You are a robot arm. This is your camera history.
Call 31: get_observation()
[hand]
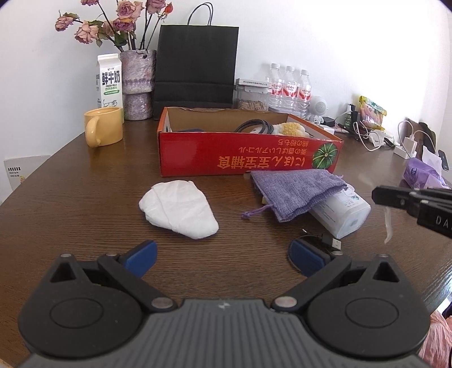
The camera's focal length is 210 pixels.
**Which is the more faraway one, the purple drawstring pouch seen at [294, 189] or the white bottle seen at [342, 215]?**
the purple drawstring pouch

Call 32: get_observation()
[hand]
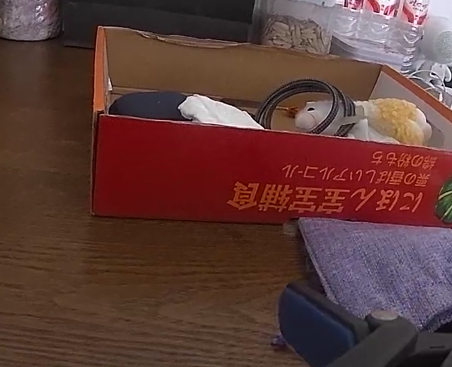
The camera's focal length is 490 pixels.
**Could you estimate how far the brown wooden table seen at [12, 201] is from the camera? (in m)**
0.295 meters

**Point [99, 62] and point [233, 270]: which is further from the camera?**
point [99, 62]

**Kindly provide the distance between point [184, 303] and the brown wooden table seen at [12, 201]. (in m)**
0.136 meters

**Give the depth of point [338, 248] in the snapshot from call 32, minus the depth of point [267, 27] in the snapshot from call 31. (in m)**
-0.318 meters

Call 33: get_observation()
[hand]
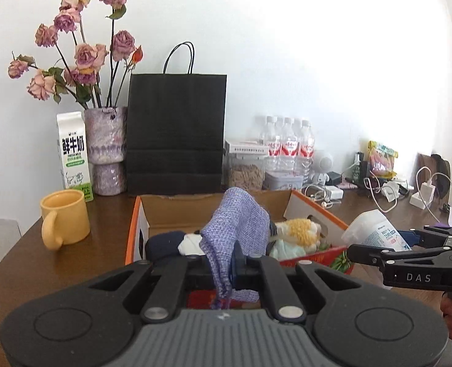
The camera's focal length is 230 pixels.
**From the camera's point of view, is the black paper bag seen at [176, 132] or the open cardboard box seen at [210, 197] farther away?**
the black paper bag

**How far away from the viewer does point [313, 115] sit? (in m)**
0.734 meters

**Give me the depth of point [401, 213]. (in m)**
0.566 meters

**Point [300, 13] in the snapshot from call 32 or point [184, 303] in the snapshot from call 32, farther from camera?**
point [300, 13] in the snapshot from call 32

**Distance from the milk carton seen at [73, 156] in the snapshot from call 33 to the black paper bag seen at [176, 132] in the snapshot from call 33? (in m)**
0.274 meters

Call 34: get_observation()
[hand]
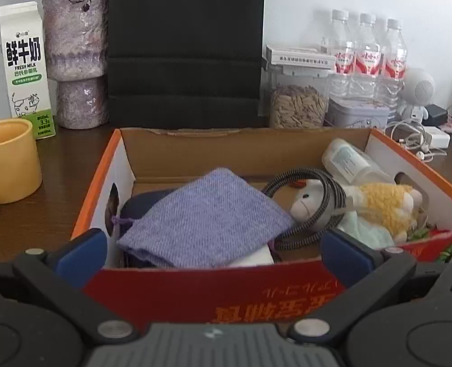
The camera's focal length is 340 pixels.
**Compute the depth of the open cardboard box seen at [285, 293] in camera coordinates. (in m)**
0.207 meters

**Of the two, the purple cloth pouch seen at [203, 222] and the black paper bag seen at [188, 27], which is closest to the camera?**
the purple cloth pouch

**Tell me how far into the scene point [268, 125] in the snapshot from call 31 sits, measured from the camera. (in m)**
0.398 meters

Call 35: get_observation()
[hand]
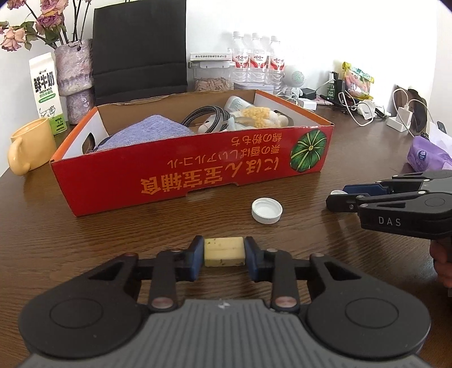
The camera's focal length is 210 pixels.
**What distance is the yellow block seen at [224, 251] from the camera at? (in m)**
0.147 meters

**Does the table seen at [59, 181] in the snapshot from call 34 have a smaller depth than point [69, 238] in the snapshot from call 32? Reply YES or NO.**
NO

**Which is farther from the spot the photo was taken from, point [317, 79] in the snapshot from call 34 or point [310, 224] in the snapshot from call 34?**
point [317, 79] in the snapshot from call 34

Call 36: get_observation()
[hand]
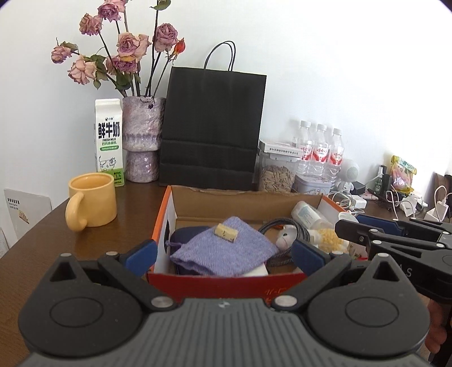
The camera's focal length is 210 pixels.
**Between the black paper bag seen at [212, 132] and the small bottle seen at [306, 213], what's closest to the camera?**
the small bottle

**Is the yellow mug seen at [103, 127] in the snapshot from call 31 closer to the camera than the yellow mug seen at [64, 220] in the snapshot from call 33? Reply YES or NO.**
NO

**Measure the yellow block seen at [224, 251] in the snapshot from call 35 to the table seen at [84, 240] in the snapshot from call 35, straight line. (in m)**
0.138 meters

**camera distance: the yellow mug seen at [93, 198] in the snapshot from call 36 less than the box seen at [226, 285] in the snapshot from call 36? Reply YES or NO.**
NO

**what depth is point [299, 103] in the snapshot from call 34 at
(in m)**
0.544 meters

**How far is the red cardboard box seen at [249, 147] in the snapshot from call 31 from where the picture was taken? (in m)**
0.312 meters

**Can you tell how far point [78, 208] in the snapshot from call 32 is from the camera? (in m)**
0.304 meters

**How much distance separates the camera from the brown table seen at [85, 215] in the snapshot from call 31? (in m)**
0.218 meters

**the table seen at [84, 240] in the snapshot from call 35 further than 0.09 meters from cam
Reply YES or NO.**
YES

